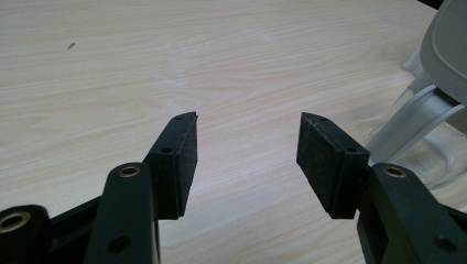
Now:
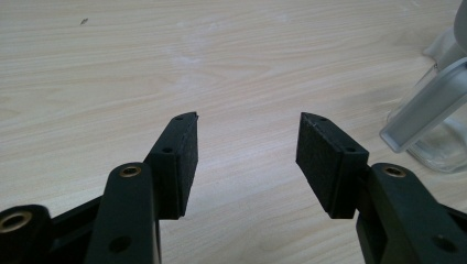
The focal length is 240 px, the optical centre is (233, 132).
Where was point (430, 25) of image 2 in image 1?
[409, 41]
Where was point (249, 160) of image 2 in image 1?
[234, 184]
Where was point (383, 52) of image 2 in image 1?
[365, 68]
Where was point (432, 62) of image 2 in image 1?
[411, 77]
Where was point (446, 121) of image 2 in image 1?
[427, 137]
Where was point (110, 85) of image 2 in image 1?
[96, 111]
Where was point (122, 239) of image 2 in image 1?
on the gripper
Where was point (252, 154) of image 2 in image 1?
[237, 178]
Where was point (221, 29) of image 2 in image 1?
[207, 50]
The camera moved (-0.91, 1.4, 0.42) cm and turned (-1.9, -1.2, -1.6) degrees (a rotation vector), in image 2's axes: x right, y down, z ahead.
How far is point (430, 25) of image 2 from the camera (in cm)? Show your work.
In image 1: (409, 41)
Lens distortion: small
Corrected for the turn = (409, 41) rotated by (1.9, 1.2, 1.6) degrees = (422, 35)
Parallax in y = 35 - 25 = 10 px
Pixels from centre = 35 - 132 = -97 px
Depth = (focal length * move down - pixels from centre * move ahead) / parallax = (240 * 1.4 - (-97) * 0.42) / 10 = (336 - (-40.74)) / 10 = 376.74 / 10 = 37.7 cm
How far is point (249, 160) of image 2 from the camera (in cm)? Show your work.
In image 1: (234, 184)
Lens distortion: small
Corrected for the turn = (234, 184) rotated by (1.9, 1.2, 1.6) degrees = (238, 176)
Parallax in y = 176 - 160 = 16 px
Pixels from centre = 176 - 132 = 44 px
Depth = (focal length * move down - pixels from centre * move ahead) / parallax = (240 * 1.4 - 44 * 0.42) / 16 = (336 - 18.48) / 16 = 317.52 / 16 = 19.8 cm
